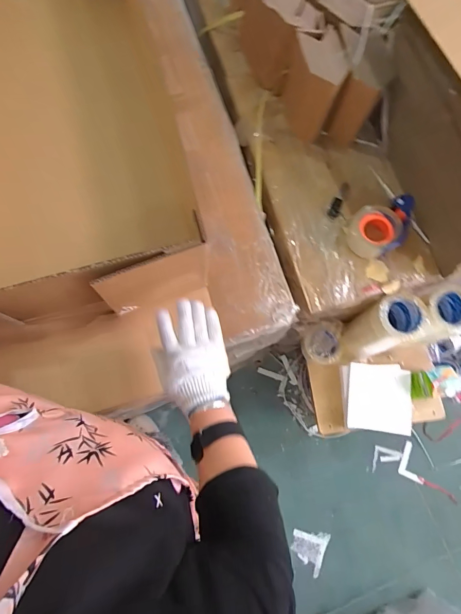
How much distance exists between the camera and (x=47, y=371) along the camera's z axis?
0.662m

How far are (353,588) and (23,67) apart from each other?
1.861 metres

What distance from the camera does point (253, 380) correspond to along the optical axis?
1460mm

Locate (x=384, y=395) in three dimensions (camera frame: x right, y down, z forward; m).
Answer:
(0.420, 0.240, 0.986)

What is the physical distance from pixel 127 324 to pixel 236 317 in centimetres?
20.6

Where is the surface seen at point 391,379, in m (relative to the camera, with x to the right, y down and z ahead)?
(0.444, 0.200, 0.996)

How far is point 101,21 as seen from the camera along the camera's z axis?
2.888 feet

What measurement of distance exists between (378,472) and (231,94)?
1416 mm

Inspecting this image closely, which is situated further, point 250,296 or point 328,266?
point 328,266

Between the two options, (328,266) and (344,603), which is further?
(344,603)

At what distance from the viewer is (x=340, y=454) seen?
1.409 meters

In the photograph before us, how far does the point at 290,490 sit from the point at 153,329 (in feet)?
3.429

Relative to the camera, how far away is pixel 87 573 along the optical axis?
7.68 inches

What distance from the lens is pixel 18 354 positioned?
65.1cm

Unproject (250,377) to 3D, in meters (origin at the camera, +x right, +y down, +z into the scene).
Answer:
(0.082, 0.283, 1.460)

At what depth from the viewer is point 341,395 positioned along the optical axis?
3.342 feet

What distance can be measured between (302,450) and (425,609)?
628mm

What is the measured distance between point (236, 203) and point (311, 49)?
37.6 centimetres

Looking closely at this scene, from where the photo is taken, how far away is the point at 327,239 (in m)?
0.848

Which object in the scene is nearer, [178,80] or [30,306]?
[30,306]

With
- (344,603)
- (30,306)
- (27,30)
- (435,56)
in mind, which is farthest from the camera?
(344,603)

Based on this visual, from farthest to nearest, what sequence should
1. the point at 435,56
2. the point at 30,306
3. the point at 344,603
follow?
the point at 344,603 → the point at 435,56 → the point at 30,306

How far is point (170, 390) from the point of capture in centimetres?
51.0
